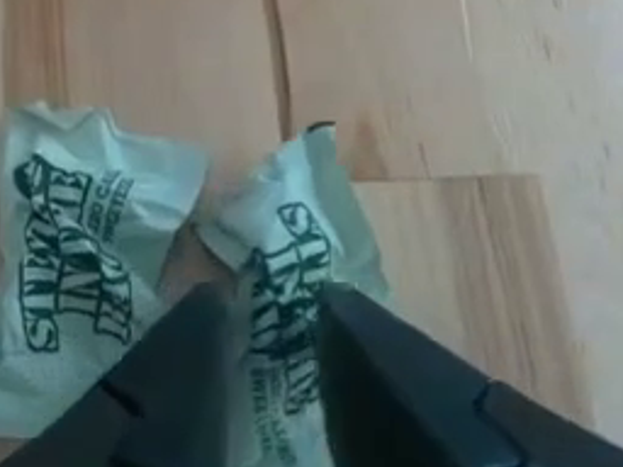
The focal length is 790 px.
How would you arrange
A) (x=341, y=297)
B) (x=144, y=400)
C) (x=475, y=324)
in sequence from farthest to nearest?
(x=475, y=324)
(x=341, y=297)
(x=144, y=400)

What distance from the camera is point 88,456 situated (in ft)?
0.199

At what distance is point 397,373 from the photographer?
0.081 m

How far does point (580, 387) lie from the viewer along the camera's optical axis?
13.0 cm

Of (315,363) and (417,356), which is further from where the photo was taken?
(315,363)

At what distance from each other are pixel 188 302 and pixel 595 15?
100mm

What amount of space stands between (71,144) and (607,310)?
0.291ft

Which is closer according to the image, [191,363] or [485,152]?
[191,363]

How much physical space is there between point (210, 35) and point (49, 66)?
2.7cm

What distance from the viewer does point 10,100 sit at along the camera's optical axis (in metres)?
0.118

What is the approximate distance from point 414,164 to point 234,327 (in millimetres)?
44

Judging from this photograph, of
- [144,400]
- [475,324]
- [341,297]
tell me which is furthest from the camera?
[475,324]

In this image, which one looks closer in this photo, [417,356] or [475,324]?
[417,356]

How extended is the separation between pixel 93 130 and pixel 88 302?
28 millimetres

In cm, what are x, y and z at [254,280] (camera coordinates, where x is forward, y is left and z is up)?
(11.0, 0.8, -0.6)

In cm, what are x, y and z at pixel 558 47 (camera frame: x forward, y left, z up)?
(14.8, -4.4, 3.4)

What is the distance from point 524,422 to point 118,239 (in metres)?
0.061

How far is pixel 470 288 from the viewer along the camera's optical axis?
13.0cm

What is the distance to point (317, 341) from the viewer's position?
0.355 ft

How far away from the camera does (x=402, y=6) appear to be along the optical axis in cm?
14.2

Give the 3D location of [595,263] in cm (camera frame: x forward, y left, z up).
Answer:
(13.7, -4.6, -0.5)

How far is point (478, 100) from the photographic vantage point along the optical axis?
0.140 m

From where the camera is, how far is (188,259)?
118 mm
